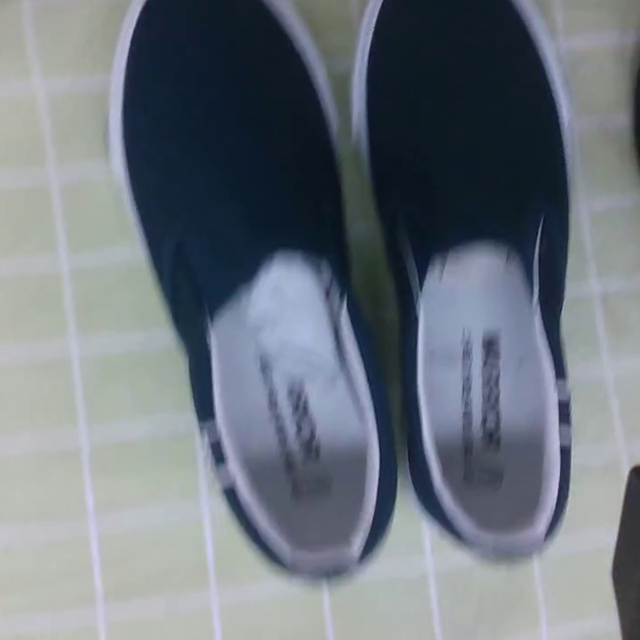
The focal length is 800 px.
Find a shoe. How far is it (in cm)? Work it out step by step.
Location: (223, 114)
Opposite edges: (166, 301), (349, 268)
Size in the image = sqrt((349 - 166)^2 + (301 - 268)^2) = 186 px
Actual size: about 7.1 cm
Distance from the camera = focal length * actual size / size in the image = 800 * 7.1 / 186 = 30.5 cm
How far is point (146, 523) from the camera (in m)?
0.353
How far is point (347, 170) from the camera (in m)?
0.364
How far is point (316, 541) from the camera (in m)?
0.289
